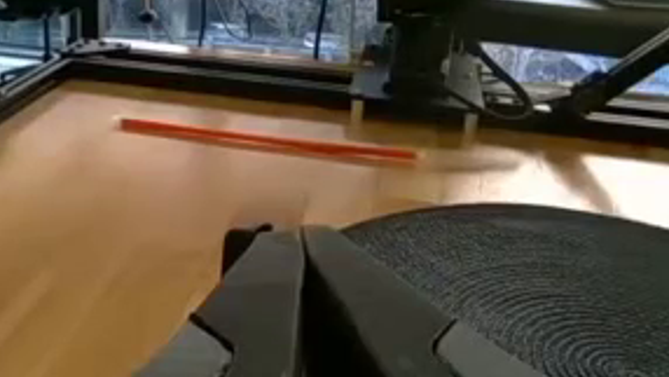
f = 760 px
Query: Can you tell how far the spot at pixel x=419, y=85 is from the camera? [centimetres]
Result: 75.9 centimeters
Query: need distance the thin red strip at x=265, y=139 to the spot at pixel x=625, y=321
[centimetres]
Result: 33.4 centimeters
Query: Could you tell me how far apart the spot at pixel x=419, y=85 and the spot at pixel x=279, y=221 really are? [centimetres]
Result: 27.8 centimeters
